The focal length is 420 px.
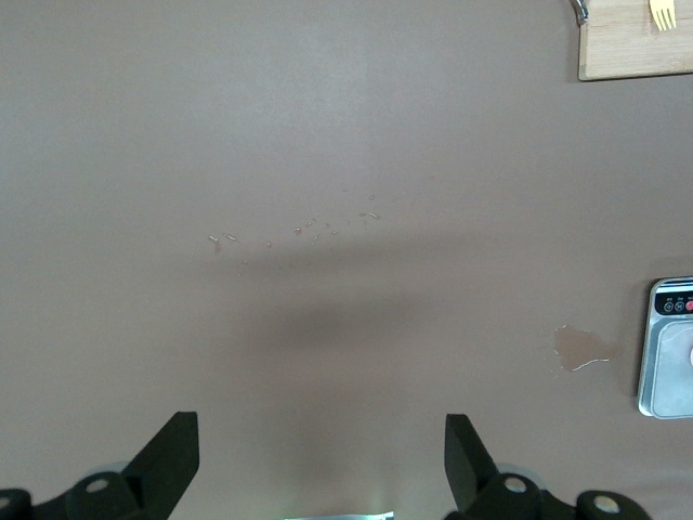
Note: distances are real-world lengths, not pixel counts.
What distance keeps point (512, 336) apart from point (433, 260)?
15.7 cm

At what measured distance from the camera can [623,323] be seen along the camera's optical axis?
57.3cm

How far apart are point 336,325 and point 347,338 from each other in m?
0.024

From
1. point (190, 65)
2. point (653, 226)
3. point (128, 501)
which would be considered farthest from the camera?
point (653, 226)

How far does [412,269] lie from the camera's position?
1.786 ft

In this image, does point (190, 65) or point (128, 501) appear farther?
point (190, 65)

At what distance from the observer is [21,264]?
525 mm

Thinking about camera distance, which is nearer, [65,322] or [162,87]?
[162,87]

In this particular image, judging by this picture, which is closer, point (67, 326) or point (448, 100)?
point (448, 100)

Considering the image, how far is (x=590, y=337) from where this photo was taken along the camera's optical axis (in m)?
0.577

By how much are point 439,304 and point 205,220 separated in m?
0.319

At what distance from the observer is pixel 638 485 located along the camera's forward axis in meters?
0.640

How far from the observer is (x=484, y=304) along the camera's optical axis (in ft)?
1.836

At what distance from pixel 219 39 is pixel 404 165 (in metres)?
0.255

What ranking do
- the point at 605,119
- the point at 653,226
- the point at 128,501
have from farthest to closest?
the point at 653,226 > the point at 605,119 > the point at 128,501

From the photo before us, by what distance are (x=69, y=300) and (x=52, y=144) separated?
0.194 m

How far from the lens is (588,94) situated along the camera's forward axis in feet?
1.633

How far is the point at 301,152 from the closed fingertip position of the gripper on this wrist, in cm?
39.5

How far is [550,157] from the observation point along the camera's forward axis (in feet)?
1.690

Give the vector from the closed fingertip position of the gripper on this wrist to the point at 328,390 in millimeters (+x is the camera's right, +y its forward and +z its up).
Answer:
(-19, 418, -112)

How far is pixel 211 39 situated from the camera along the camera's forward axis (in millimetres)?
470

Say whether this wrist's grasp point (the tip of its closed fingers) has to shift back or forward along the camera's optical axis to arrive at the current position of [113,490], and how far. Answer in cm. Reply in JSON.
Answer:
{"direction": "back", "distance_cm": 6.2}

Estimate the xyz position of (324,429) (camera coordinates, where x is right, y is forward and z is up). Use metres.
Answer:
(-0.037, 0.598, -0.235)

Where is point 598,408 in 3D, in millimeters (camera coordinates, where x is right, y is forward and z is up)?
(361, 605, -210)

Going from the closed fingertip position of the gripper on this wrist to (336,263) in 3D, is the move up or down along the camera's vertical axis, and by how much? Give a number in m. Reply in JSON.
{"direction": "up", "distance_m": 0.064}

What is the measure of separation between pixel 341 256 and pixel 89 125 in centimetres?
33.5

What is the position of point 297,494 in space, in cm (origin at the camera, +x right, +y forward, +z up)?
(-7.9, 62.4, -34.4)
